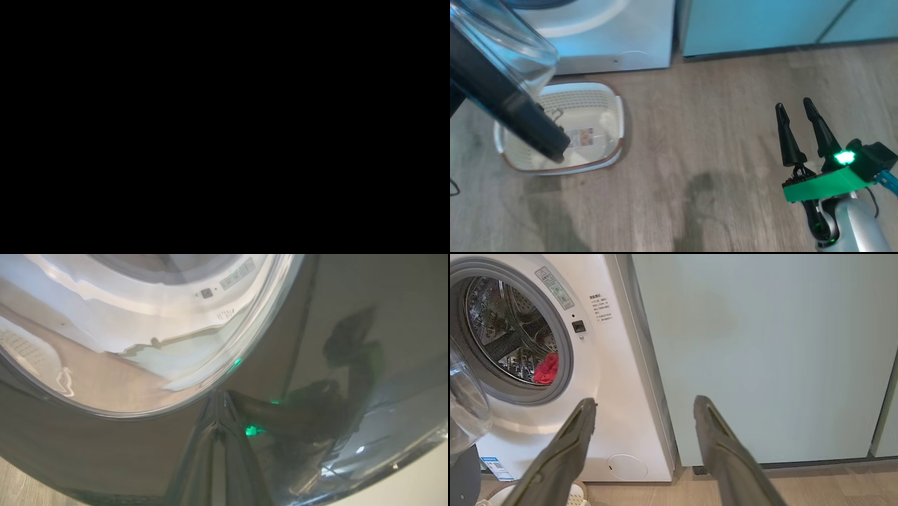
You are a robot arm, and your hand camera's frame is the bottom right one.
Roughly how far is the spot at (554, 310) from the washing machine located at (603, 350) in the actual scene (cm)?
12.2cm

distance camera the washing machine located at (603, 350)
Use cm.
Somewhere near 45.0cm.

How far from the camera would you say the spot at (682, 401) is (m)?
About 0.515m from the camera.

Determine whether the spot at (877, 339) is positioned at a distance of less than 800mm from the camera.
yep

